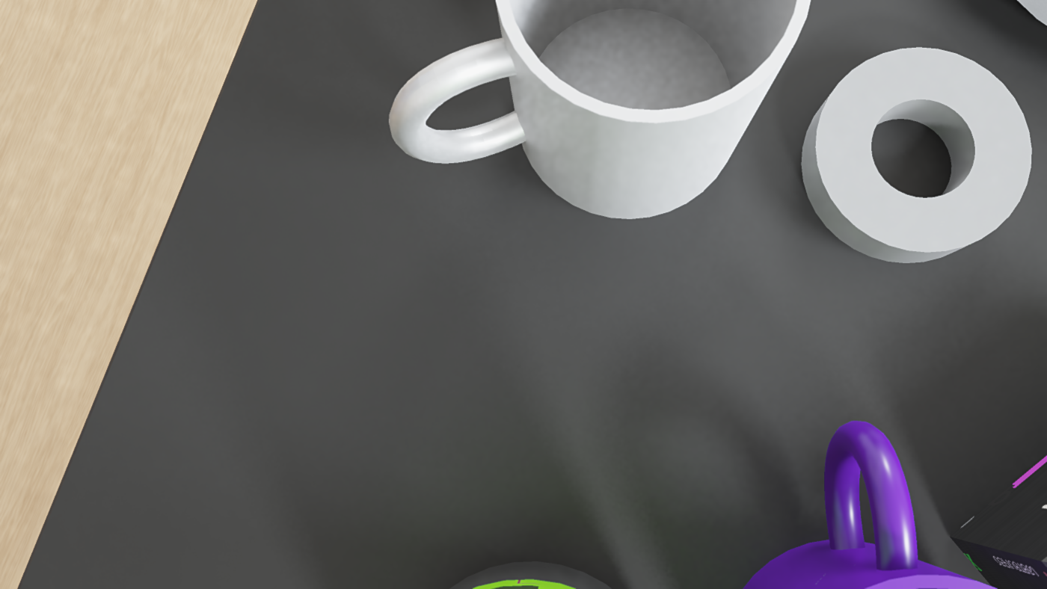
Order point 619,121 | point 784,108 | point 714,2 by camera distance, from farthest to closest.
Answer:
point 784,108 → point 714,2 → point 619,121

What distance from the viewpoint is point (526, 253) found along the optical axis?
1.058ft

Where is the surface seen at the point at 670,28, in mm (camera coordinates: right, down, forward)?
(50, -90, 327)

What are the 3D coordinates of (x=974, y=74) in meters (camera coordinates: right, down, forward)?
(0.143, -0.070, 0.304)

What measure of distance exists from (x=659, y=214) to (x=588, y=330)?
0.05 metres

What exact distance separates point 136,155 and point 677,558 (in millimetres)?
1001

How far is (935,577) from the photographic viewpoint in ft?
0.74

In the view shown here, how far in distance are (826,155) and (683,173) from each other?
0.190 ft

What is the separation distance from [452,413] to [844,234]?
0.14 m

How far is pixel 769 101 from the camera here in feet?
1.07

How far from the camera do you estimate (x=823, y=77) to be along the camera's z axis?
0.33 meters

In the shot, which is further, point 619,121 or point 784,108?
point 784,108

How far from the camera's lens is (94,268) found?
111.7 centimetres

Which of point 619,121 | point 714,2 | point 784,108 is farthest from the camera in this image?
point 784,108

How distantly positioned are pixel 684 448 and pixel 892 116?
0.13 m

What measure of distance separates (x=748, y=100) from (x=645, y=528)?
14.4cm

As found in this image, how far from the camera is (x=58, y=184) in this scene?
1.13 metres

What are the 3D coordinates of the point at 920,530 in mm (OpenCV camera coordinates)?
(125, 74, 304)

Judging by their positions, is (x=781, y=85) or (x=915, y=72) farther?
(x=781, y=85)

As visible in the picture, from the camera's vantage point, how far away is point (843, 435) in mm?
264

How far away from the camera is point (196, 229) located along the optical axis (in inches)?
12.96

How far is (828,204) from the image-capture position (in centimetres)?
30.5
